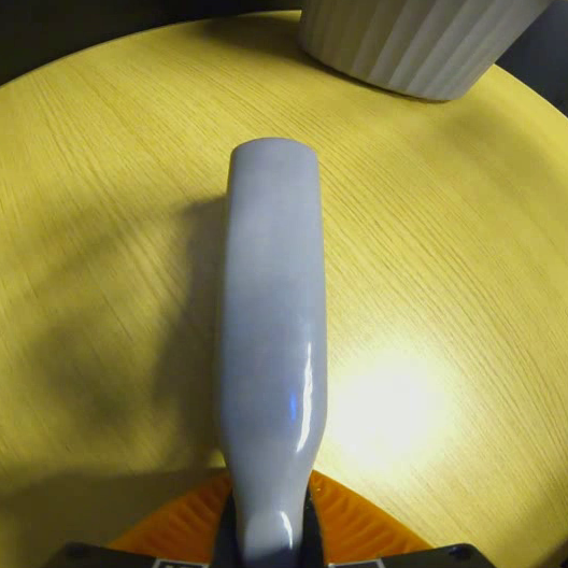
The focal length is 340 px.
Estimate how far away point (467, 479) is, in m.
0.153
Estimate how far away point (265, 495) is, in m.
0.089
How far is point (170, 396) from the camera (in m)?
0.145
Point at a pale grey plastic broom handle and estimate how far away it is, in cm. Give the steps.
Location: (272, 326)
Opposite edges: (221, 420), (325, 420)
Size in the image = 325 - 221 = 104 px
True size ≈ 3.1 cm
Distance from the camera = focal length × true size / size in the image = 340 × 3.1 / 104 = 10.1 cm
